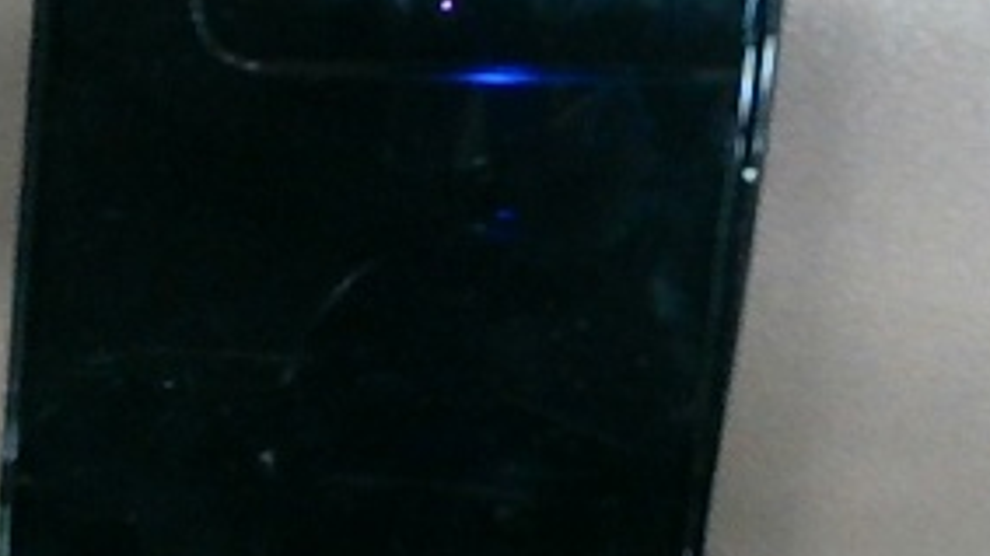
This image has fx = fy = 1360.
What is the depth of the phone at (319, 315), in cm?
13.1
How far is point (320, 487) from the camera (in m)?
0.132
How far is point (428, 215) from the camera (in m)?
0.128
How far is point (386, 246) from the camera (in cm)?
12.9
